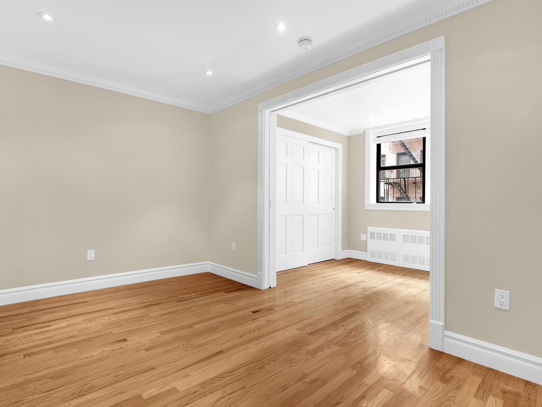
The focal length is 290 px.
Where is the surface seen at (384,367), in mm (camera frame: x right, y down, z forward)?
(741, 1078, 1915)

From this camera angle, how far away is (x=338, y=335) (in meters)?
2.38

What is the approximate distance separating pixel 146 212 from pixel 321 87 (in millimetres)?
2769

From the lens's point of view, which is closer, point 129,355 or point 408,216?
point 129,355

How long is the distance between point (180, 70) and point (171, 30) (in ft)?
2.59

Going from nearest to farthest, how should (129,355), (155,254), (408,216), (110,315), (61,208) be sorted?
(129,355) → (110,315) → (61,208) → (155,254) → (408,216)

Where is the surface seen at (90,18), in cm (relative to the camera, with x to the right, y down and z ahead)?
(-151, -154, 230)

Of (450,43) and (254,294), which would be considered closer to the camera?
(450,43)

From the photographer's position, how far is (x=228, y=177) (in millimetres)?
4263

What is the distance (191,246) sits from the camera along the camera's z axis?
4.35m

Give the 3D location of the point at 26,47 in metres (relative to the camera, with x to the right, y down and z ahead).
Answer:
(-2.44, -1.55, 2.72)

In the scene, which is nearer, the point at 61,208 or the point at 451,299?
the point at 451,299

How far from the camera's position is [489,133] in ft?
6.59

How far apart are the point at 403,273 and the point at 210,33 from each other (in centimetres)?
427

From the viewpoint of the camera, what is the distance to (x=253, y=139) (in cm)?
384

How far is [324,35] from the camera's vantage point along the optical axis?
2599 mm

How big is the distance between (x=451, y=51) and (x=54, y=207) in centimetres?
413

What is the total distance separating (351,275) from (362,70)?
2923 mm

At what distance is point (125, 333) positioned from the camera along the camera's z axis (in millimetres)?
2314

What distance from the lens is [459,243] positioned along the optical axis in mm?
2124

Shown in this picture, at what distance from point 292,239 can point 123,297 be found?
269cm

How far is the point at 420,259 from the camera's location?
4.90m

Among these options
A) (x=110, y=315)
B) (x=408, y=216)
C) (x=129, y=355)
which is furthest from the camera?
(x=408, y=216)
